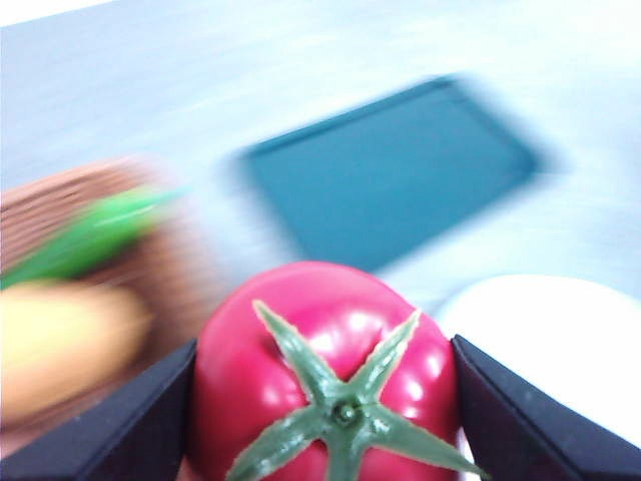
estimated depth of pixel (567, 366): 0.323 m.
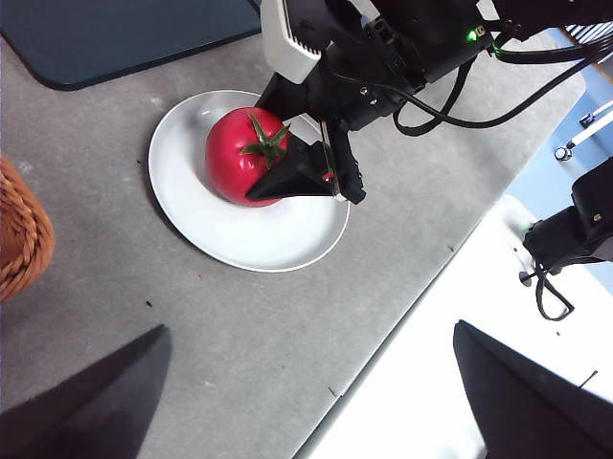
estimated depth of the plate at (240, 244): 0.374 m.
